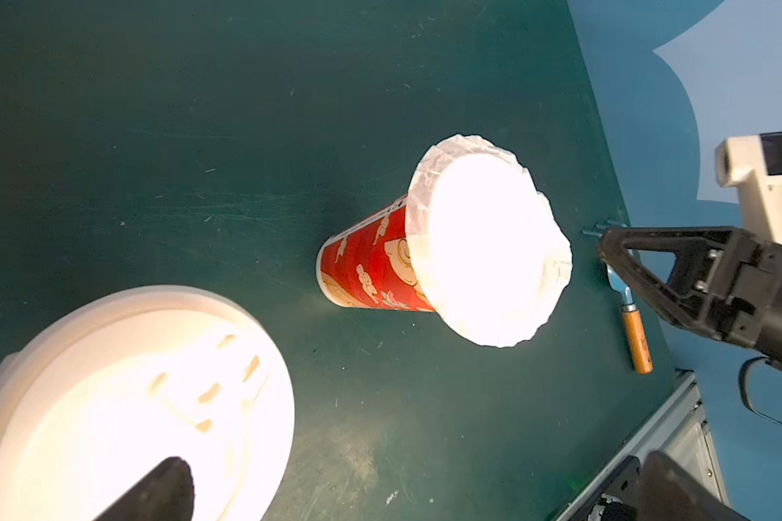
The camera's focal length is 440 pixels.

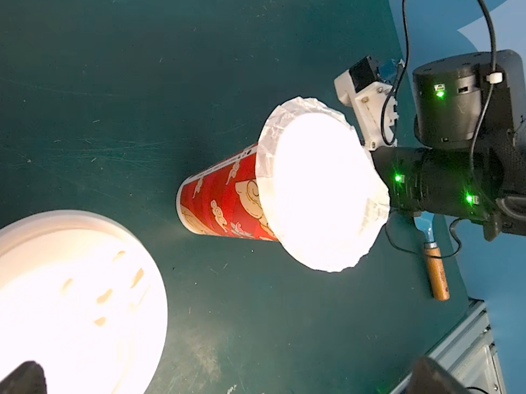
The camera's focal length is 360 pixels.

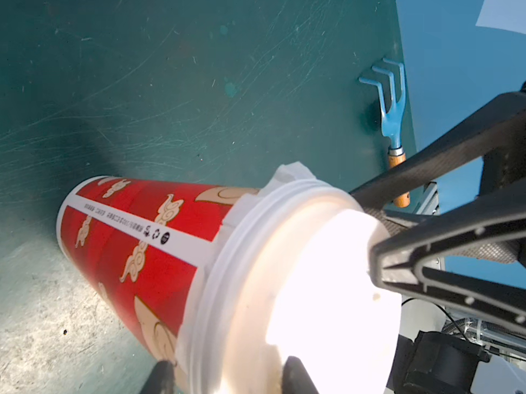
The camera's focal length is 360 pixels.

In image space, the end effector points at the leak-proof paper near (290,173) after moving up.
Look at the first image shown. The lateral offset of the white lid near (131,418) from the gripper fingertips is 0.085m to the left.
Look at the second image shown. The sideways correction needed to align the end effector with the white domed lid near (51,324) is 0.068m to the left.
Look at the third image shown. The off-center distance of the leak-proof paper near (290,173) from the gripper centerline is 0.021m to the right.
